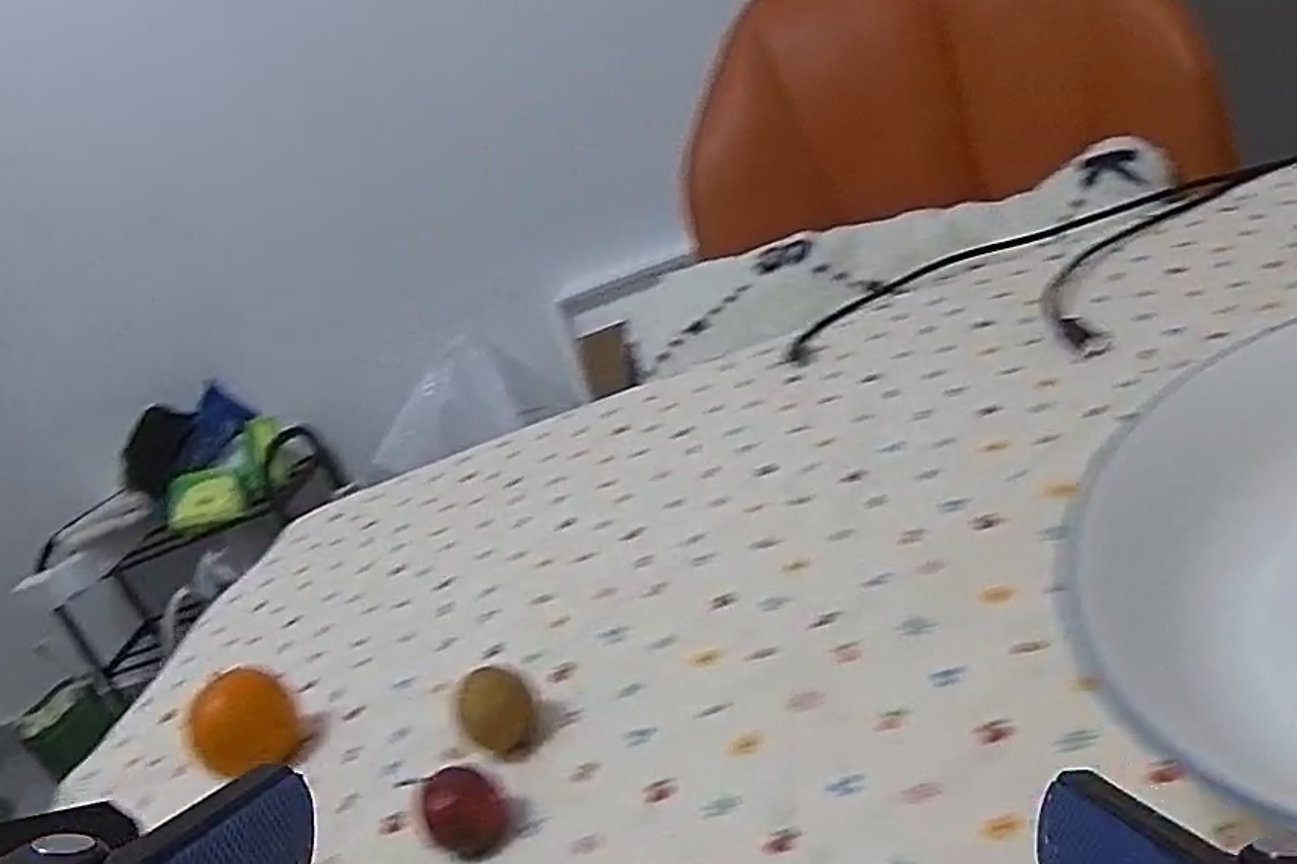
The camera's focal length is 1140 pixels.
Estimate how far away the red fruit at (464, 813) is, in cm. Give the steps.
Real span ≈ 2.5 cm
Edges: (443, 770), (485, 854)
Span in pixels = √((485 − 443)² + (854 − 770)²) = 94 px
Depth = focal length × real span / span in pixels = 1140 × 2.5 / 94 = 30.3 cm
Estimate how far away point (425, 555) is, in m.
0.50
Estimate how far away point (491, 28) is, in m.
1.64
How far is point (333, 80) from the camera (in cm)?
169.7
